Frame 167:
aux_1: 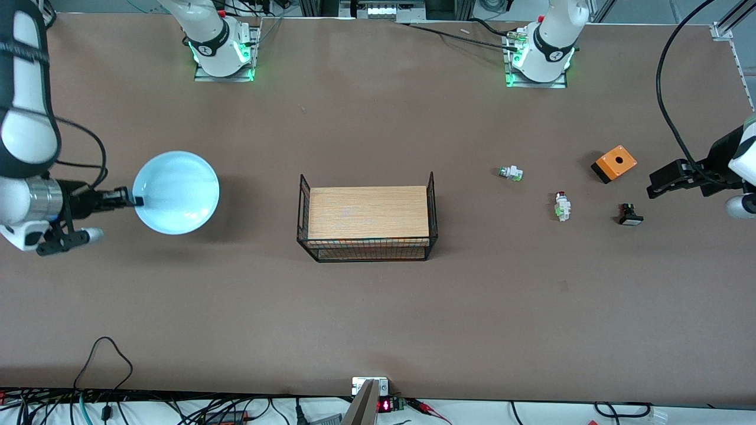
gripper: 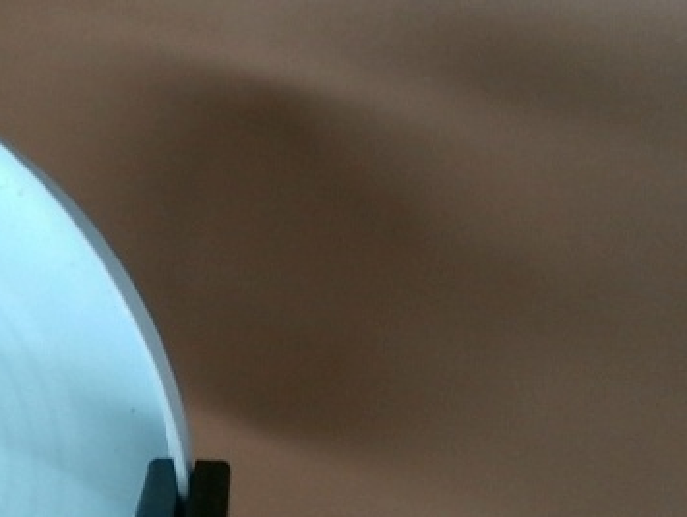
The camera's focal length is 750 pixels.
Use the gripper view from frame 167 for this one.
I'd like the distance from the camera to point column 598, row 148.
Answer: 345 mm
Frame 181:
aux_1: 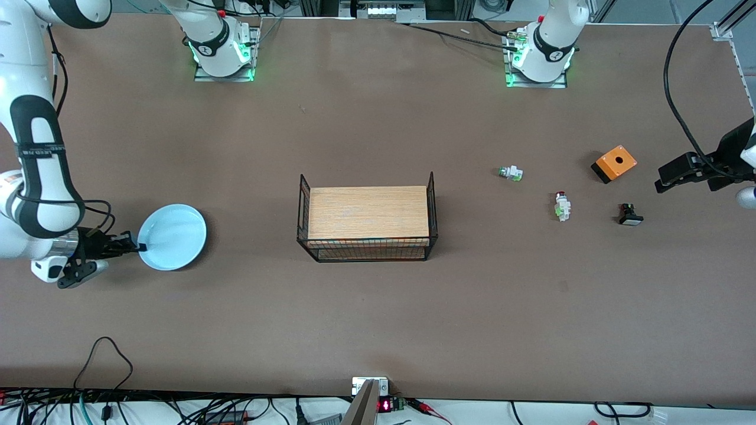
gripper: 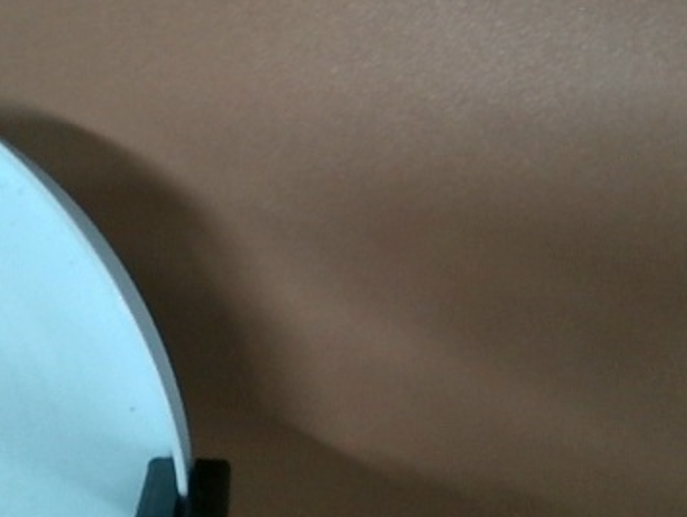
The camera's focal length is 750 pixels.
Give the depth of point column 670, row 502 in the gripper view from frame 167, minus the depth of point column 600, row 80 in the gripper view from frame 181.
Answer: 251 mm
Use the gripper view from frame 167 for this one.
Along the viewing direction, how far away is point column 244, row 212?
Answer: 393 mm
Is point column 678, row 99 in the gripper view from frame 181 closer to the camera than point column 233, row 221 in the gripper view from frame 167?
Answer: yes
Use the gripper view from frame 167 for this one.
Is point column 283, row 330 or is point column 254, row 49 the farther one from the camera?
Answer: point column 283, row 330
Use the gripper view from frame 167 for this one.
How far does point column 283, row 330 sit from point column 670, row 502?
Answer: 216 mm
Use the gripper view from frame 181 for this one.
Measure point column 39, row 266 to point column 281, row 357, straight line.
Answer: 62 mm
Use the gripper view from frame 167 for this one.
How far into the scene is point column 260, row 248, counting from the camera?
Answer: 400 mm
